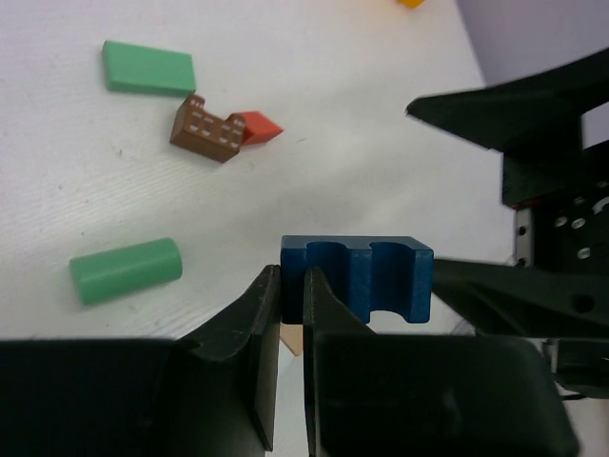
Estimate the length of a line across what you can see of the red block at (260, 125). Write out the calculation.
Physical span ≈ 2.8 cm
Opposite edges: (257, 111), (264, 142)
Span in pixels = sqrt((264 - 257)^2 + (142 - 111)^2) = 32 px
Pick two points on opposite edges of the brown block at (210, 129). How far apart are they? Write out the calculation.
Physical span ≈ 5.0 cm
Opposite edges: (176, 116), (242, 142)
Span in pixels = sqrt((242 - 176)^2 + (142 - 116)^2) = 71 px
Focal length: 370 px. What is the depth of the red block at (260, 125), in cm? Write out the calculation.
Depth = focal length * physical span / span in pixels = 370 * 2.8 / 32 = 32.4 cm
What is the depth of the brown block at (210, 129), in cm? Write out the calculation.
Depth = focal length * physical span / span in pixels = 370 * 5.0 / 71 = 26.1 cm
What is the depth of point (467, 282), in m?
0.19
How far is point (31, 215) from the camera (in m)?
0.22
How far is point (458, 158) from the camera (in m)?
0.52
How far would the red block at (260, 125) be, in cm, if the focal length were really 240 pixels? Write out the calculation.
Depth = focal length * physical span / span in pixels = 240 * 2.8 / 32 = 21.0 cm
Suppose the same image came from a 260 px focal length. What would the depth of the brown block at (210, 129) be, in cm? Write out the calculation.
Depth = focal length * physical span / span in pixels = 260 * 5.0 / 71 = 18.3 cm
